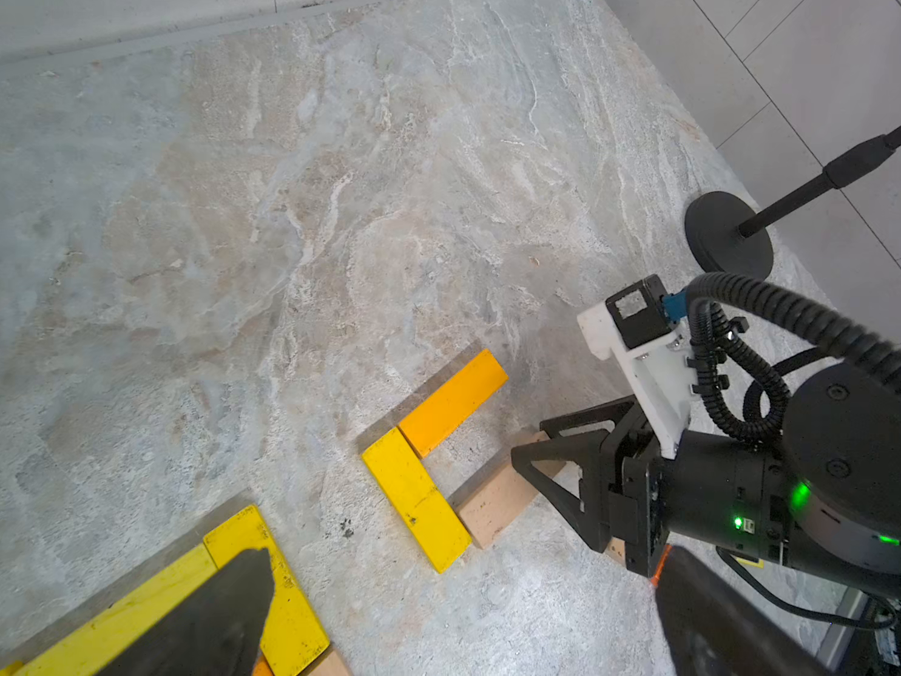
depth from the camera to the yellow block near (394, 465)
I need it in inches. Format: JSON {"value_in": 10.7}
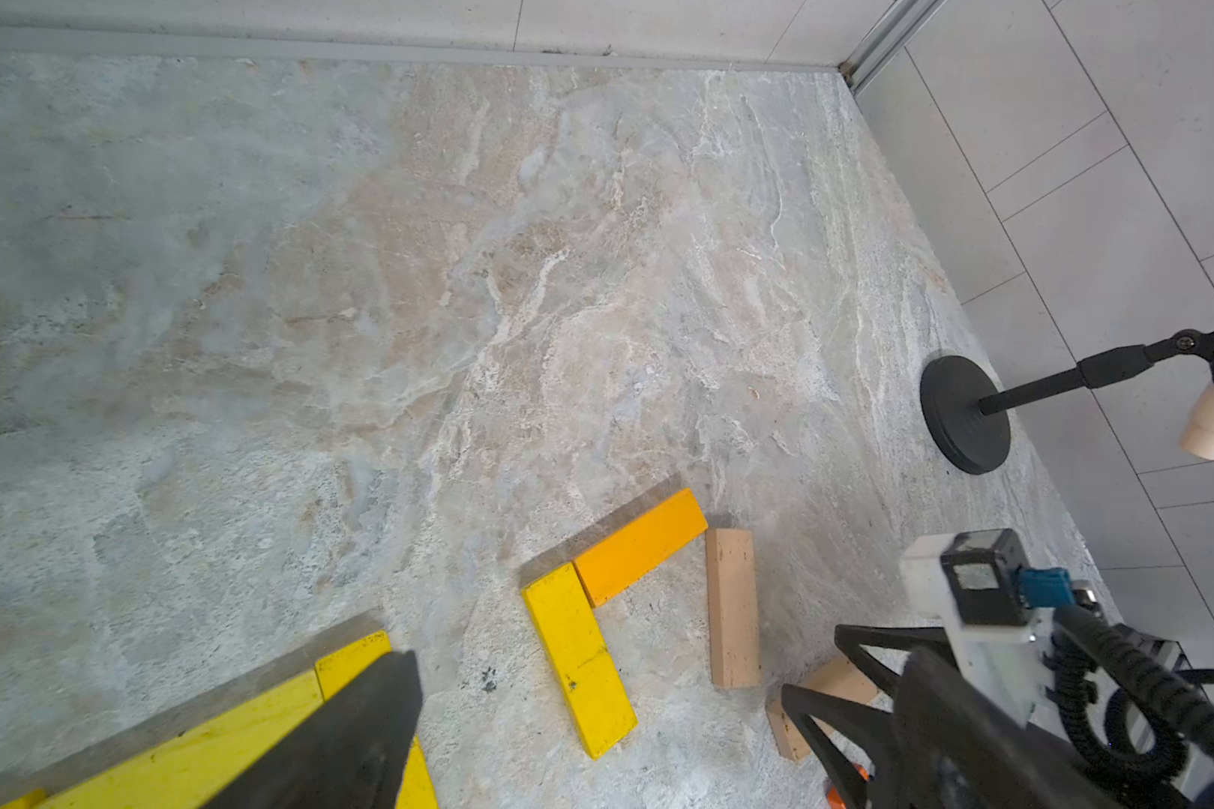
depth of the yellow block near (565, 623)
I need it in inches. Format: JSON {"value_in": 10.7}
